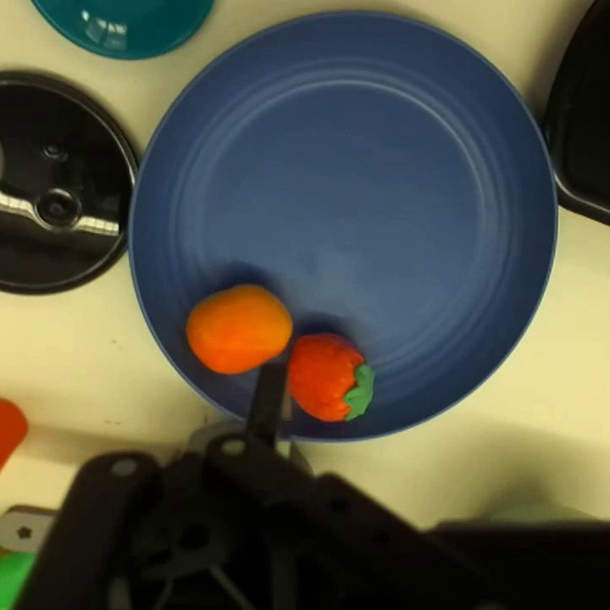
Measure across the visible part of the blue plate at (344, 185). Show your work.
Real span ≈ 24.9 cm
Edge pixels: (146, 155), (541, 293)
Span in the image = √((541 - 146)² + (293 - 155)²) = 418 px
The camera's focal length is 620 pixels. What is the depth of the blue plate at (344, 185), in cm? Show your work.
Distance = focal length · real span / span in the image = 620 · 24.9 / 418 = 36.9 cm
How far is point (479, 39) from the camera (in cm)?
37.5
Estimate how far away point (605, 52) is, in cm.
38.6
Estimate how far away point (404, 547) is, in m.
0.08
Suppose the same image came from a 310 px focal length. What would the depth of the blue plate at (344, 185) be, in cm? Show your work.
Distance = focal length · real span / span in the image = 310 · 24.9 / 418 = 18.5 cm
